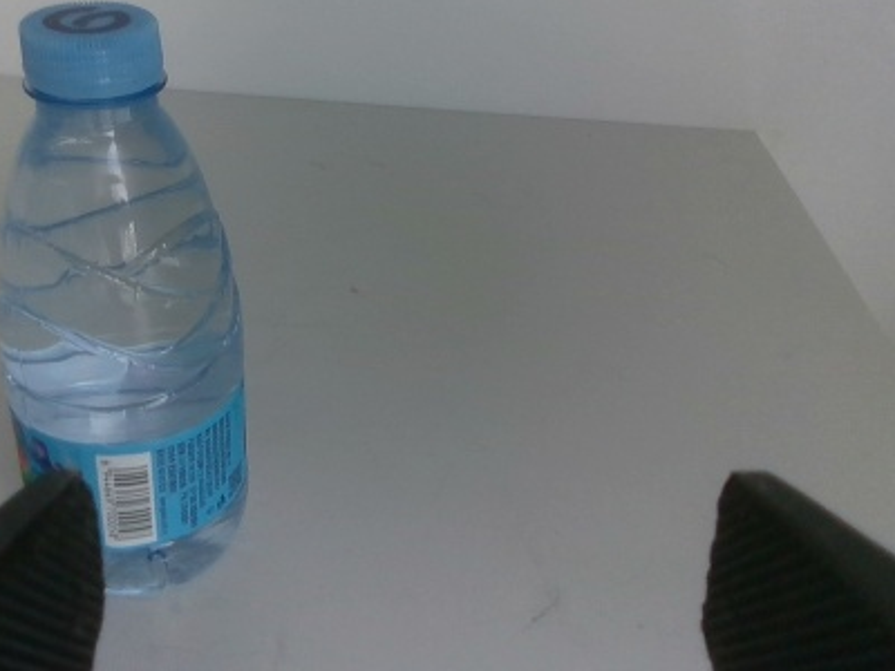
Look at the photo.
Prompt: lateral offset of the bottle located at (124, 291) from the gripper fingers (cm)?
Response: left: 6.2 cm

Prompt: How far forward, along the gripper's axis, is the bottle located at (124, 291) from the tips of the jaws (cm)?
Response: 12.5 cm

